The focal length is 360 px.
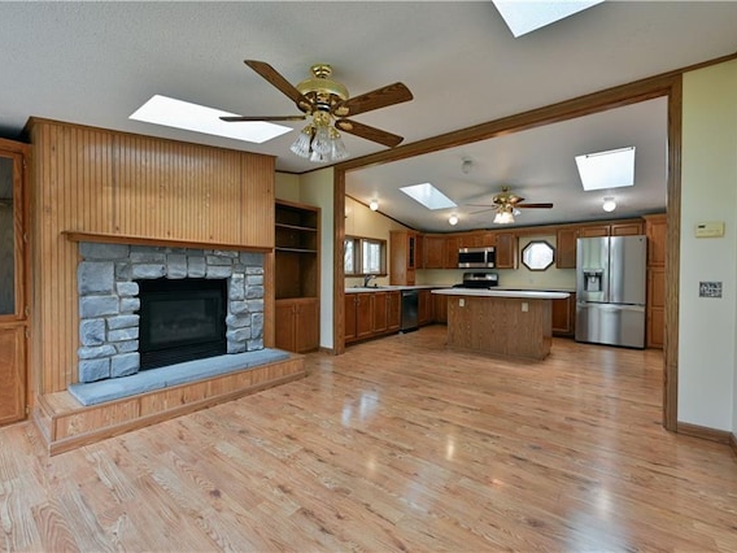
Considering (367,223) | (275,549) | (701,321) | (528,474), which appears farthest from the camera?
(367,223)

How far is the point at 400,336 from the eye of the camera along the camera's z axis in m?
6.65

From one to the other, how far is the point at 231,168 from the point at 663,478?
4.56 metres

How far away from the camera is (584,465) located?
89.0 inches

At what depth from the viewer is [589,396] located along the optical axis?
3.49 m

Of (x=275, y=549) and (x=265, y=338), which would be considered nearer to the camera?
(x=275, y=549)

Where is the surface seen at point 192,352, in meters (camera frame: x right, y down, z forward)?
(-1.86, 0.81, 3.78)

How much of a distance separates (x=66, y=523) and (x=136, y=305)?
6.53ft

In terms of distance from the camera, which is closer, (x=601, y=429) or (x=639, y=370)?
(x=601, y=429)

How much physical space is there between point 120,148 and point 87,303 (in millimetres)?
1463

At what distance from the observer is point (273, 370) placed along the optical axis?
3.79m

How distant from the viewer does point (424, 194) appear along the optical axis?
6892mm

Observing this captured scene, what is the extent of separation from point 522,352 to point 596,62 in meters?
3.59

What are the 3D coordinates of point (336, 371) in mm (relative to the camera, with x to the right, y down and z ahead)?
(-384, 1148, 4298)

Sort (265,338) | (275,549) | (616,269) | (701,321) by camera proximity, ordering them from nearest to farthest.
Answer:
(275,549), (701,321), (265,338), (616,269)

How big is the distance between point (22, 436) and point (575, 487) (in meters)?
3.84

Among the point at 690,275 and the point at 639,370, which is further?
the point at 639,370

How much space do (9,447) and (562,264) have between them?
7.80 metres

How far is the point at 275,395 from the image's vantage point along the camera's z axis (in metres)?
3.50

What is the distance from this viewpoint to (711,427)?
2558mm

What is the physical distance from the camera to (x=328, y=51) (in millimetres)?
2264

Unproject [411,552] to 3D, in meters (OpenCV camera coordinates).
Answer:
(0.19, 1.20, 1.56)

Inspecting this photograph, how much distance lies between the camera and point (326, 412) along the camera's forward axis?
122 inches
